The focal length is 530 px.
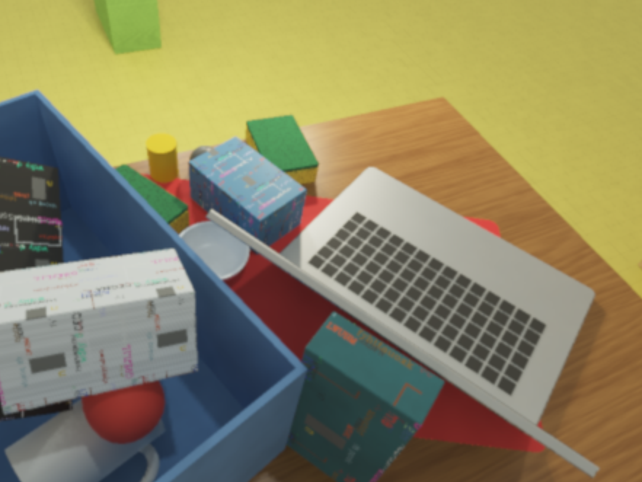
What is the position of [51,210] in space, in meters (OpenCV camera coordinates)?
(-0.240, -0.027, 0.458)

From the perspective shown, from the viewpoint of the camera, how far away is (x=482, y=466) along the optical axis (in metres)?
0.521

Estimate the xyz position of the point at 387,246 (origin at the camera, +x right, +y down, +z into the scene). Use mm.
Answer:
(83, 7, 667)

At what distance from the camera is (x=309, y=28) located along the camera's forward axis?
7.204 ft

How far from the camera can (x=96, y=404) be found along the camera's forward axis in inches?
14.53

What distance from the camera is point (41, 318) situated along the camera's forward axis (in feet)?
1.044

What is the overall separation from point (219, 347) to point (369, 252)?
24.8 cm

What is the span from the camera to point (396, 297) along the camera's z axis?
24.35 inches

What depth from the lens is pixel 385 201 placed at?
71.9 centimetres

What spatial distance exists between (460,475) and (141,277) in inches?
14.08

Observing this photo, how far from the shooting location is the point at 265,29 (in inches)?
84.35

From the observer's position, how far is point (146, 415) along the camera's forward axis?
0.378 meters

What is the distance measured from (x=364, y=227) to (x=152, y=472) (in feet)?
1.238

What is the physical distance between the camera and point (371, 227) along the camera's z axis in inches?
26.91

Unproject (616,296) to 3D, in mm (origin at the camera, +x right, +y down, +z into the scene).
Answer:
(370, 70, 688)

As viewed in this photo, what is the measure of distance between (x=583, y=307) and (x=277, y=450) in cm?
40.7

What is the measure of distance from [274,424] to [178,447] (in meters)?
0.132
